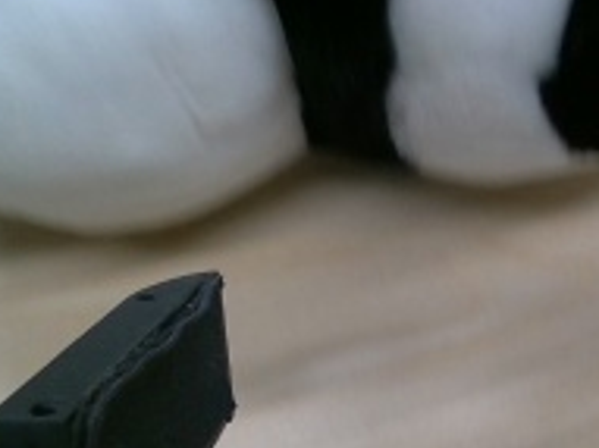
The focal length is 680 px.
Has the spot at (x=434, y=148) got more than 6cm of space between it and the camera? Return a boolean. True
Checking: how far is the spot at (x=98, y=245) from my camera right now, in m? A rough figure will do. 0.19m.
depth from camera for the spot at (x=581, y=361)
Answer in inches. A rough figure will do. 6in.
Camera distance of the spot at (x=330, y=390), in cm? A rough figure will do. 16cm.
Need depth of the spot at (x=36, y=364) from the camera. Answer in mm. 174mm.
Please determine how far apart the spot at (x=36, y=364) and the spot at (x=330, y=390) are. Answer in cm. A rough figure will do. 7cm.
